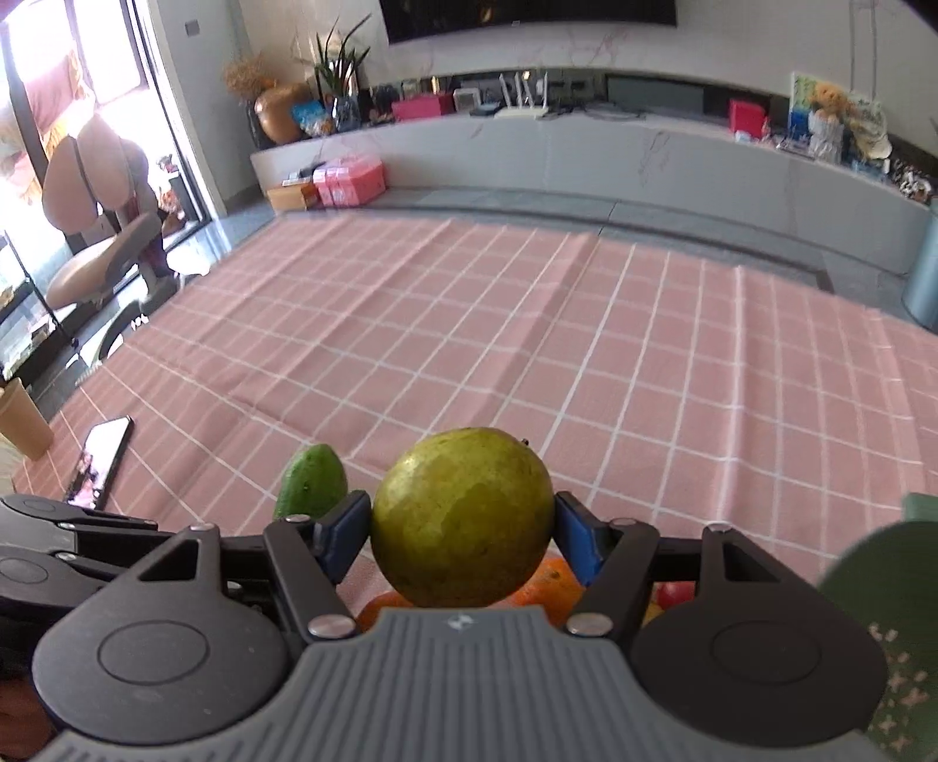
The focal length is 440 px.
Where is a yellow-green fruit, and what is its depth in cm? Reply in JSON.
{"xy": [464, 509], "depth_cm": 10.9}
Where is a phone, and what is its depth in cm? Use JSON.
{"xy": [105, 443], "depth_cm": 33.2}
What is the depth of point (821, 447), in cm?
22.4
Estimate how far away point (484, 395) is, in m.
0.308
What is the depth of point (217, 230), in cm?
214.4
